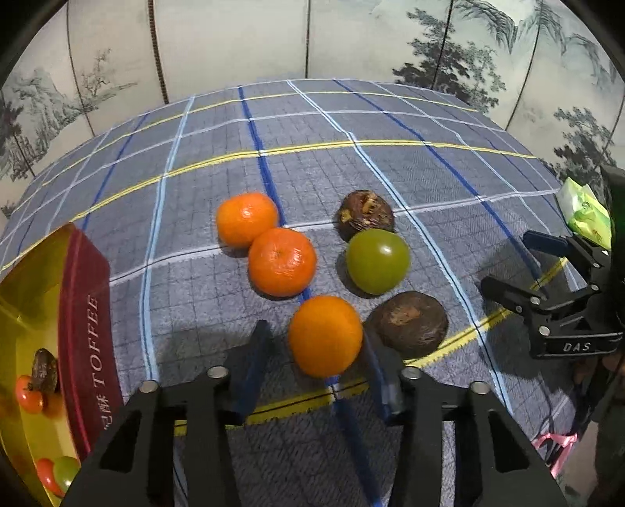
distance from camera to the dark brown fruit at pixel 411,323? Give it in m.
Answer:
About 0.106 metres.
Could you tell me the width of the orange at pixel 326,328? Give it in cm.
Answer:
3.3 centimetres or so.
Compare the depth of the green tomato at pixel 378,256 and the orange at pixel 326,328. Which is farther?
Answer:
Looks like the green tomato.
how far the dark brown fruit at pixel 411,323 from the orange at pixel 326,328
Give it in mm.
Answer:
I get 43 millimetres.
